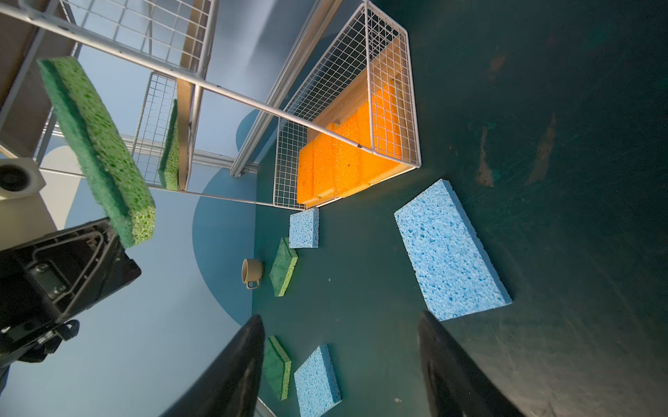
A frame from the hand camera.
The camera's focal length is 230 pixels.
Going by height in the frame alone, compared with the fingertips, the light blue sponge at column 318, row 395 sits lower.
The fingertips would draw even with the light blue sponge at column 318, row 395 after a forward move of 14.4 cm.
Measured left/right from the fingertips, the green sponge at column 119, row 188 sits 15.1 cm left.
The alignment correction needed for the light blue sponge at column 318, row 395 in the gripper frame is 2.7 cm left and 35.4 cm down.
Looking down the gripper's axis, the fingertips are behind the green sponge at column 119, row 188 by 8.4 cm.
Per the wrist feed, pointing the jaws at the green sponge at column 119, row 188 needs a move up.
